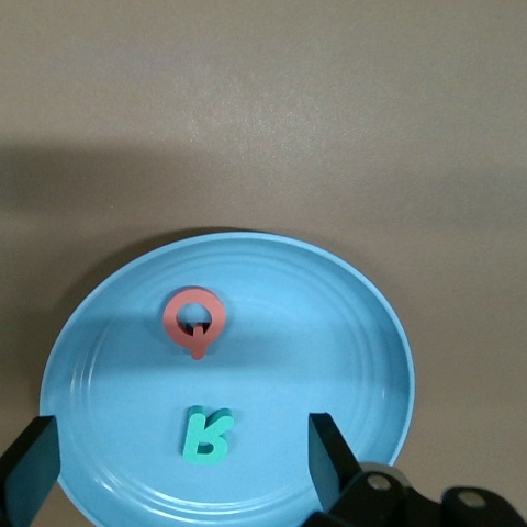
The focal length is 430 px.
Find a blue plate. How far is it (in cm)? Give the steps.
Position in the image: (331, 329)
Edge pixels: (43, 379), (414, 379)
Apparent size = 414 - 43 = 371 px
Actual size ~ 19.1 cm
Depth = focal length * actual size / apparent size = 430 * 19.1 / 371 = 22.1 cm
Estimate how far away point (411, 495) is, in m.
0.101
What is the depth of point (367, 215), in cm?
22.7
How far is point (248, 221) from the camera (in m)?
0.222
